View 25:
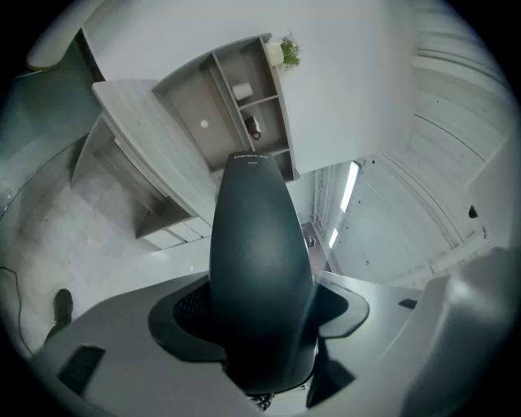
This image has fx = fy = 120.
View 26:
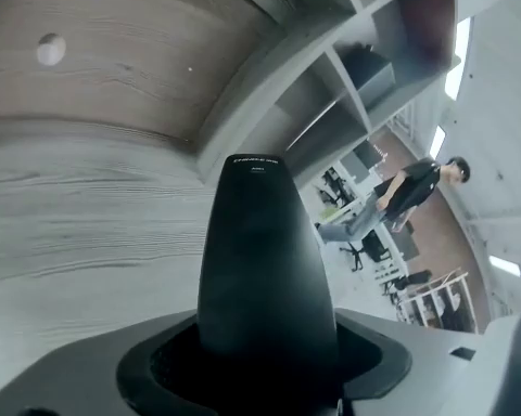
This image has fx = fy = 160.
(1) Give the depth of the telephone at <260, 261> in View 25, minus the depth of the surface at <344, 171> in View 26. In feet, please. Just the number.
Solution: -7.1
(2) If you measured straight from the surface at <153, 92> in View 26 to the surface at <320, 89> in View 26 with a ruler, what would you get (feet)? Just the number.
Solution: 1.1
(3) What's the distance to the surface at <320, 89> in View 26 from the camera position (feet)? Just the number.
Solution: 1.1
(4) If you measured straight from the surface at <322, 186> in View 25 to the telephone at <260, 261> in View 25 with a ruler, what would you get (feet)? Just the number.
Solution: 14.3
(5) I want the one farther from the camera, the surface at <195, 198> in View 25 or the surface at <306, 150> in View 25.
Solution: surface at <306, 150> in View 25
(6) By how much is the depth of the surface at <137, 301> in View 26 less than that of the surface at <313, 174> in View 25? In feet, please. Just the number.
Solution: 11.9
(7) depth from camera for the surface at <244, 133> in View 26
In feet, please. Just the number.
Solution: 0.8
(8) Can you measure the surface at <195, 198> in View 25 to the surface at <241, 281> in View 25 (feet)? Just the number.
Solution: 1.9
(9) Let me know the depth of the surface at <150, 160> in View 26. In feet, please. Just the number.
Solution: 0.8
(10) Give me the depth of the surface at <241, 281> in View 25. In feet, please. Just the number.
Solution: 0.2
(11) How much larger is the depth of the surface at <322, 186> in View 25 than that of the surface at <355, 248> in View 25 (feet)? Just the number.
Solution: 3.0
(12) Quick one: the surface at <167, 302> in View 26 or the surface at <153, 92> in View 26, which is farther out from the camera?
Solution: surface at <153, 92> in View 26
